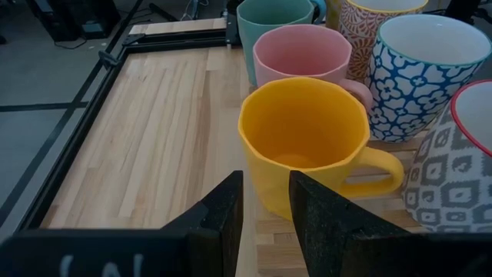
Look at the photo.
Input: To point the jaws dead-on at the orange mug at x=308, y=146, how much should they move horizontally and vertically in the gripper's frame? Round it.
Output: right by 5 cm, down by 3 cm
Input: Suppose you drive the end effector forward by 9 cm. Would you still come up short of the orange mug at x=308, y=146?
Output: yes
